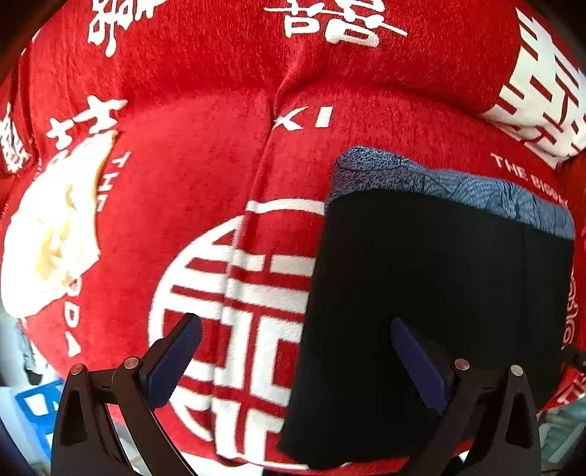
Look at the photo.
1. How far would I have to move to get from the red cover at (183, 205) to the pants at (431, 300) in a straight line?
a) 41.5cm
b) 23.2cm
b
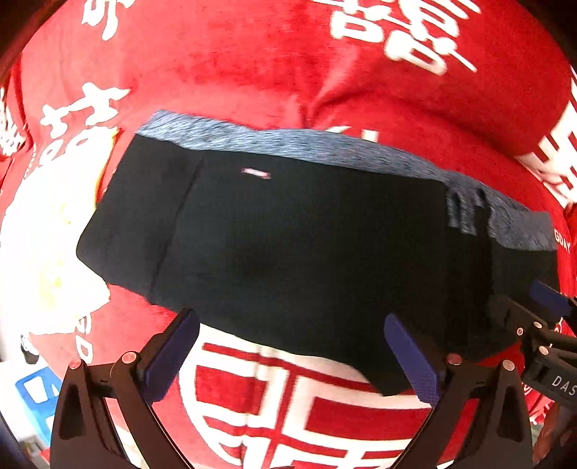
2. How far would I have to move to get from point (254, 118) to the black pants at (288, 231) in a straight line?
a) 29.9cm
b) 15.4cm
b
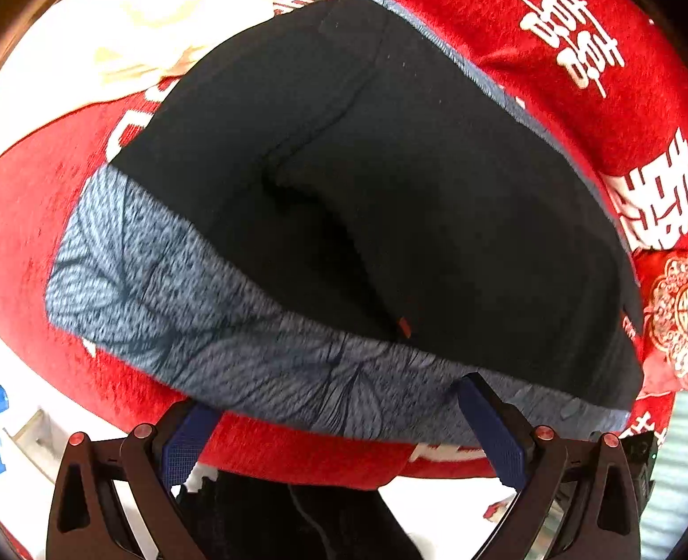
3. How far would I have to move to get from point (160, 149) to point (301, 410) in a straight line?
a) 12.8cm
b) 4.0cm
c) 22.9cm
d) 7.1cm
a
